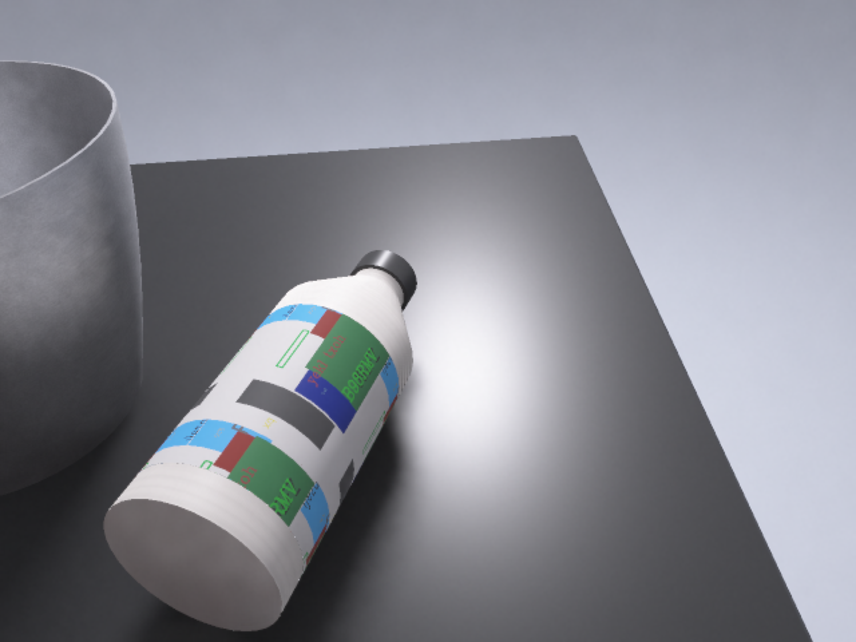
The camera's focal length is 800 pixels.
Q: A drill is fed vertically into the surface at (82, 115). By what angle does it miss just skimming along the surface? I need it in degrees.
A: 7
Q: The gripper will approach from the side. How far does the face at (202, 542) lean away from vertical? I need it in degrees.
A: 0
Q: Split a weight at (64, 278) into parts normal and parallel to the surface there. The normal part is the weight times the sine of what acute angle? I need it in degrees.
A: 9
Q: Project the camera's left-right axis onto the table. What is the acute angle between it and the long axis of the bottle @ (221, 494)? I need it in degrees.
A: 71
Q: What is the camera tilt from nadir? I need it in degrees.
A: 53
